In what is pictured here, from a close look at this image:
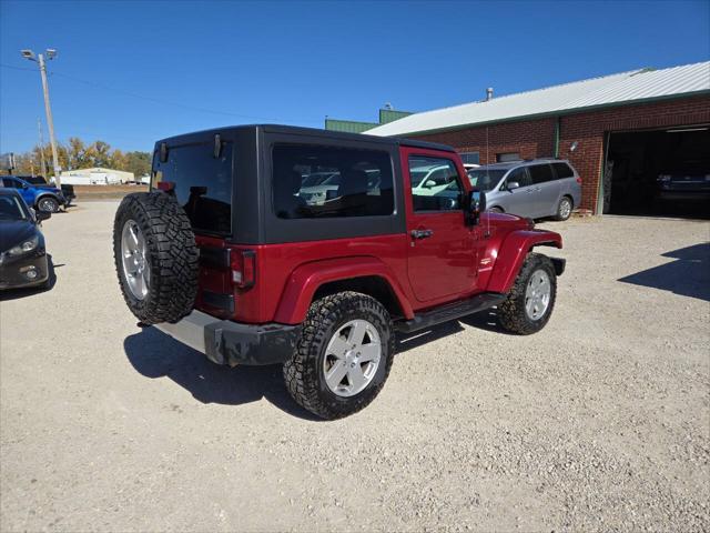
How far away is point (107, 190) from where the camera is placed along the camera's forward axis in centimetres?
4934

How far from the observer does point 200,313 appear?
324 centimetres

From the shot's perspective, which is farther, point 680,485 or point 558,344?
point 558,344

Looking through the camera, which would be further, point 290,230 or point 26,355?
point 26,355

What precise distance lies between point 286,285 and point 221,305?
0.50m

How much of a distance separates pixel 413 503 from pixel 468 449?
0.63 meters

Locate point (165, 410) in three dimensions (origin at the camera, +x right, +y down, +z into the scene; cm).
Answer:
(-141, 107, 343)

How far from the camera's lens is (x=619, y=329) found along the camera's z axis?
506 centimetres

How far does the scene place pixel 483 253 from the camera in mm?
4551

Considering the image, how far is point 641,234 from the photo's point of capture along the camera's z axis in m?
11.6

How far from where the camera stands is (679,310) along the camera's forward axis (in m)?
5.67

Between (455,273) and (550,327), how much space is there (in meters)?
1.80

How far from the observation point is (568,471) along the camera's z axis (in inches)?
106

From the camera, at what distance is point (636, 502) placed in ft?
8.02

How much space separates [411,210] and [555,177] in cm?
1112

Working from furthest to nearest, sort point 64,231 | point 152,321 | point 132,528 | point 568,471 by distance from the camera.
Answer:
point 64,231 > point 152,321 > point 568,471 > point 132,528

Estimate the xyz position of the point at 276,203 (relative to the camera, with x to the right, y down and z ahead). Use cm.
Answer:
(-49, -39, 288)

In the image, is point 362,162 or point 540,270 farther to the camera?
point 540,270

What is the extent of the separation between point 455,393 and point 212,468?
6.20 ft

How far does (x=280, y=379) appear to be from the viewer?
13.1 feet

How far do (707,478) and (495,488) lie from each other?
1.23 meters

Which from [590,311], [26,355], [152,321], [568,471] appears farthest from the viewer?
[590,311]

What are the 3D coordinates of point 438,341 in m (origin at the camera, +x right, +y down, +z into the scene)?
(0.87, 0.78, 4.79)
